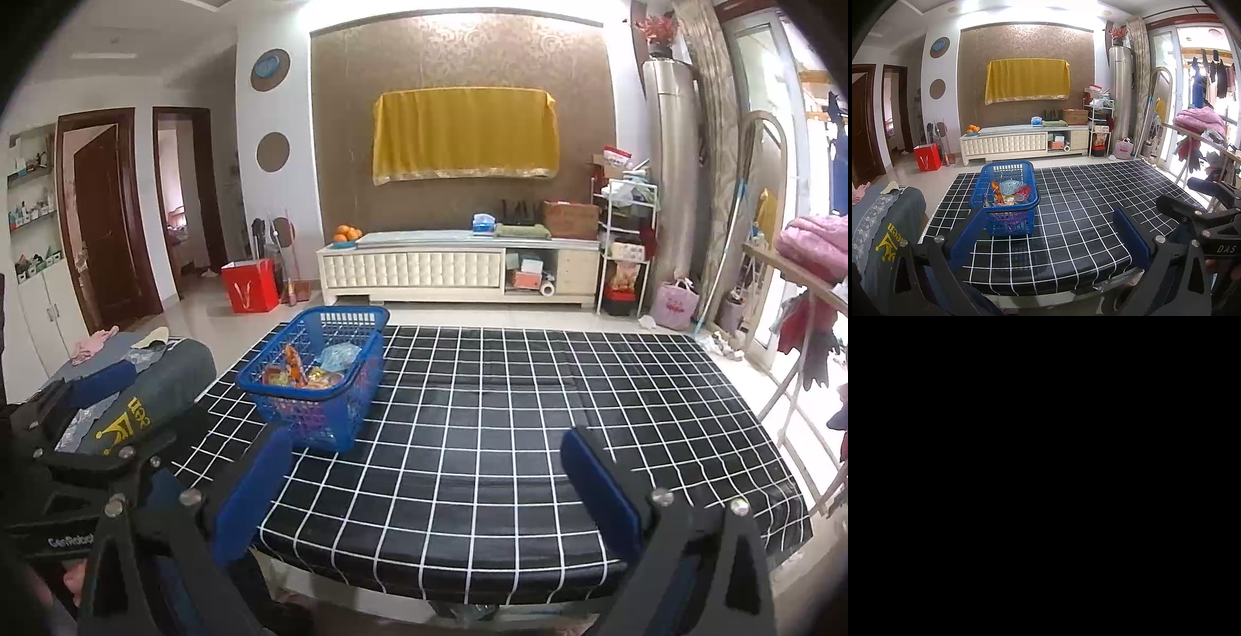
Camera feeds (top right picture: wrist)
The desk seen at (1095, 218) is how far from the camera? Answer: Approximately 0.429 meters
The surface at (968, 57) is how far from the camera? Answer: Approximately 1.425 meters
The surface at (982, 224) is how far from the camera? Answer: Approximately 0.103 meters
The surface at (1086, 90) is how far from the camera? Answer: Approximately 1.912 meters
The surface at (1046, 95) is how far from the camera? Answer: Approximately 1.832 meters
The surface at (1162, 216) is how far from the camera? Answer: Approximately 0.396 meters
